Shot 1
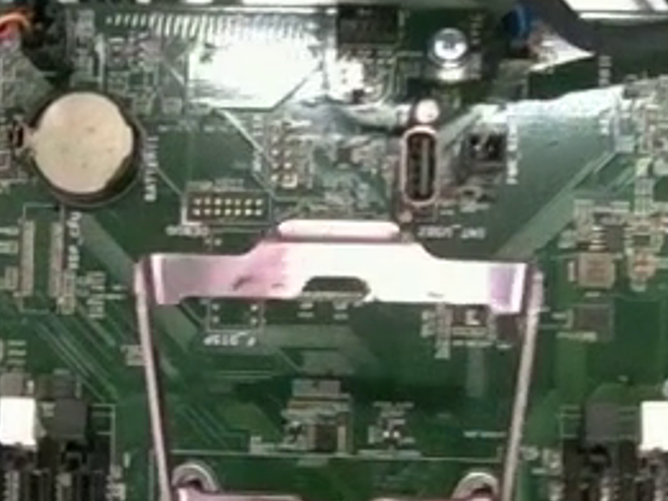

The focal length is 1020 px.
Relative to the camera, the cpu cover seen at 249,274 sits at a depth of 15.3 centimetres.
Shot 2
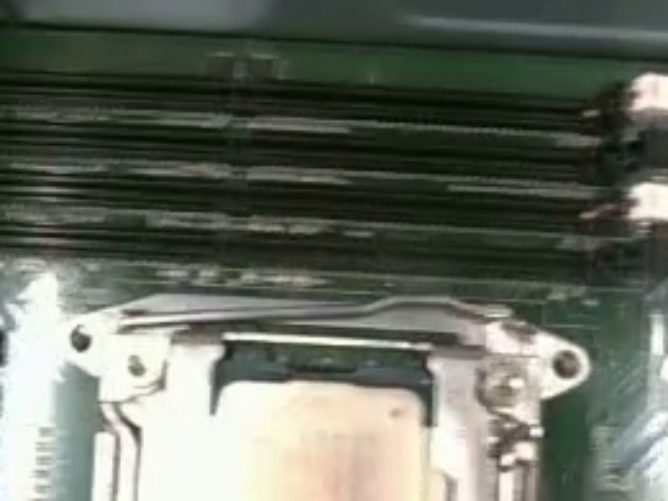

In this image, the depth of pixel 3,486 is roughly 18.9 centimetres.
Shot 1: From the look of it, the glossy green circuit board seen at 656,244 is 19.9 centimetres from the camera.
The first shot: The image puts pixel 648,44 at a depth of 19.6 centimetres.
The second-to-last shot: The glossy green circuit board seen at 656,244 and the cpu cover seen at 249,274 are 8.8 centimetres apart.
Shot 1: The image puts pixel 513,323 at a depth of 19.5 centimetres.
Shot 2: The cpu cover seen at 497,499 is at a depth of 18.7 centimetres.
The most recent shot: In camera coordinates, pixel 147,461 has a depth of 18.7 centimetres.
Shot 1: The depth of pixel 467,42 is 20.4 centimetres.
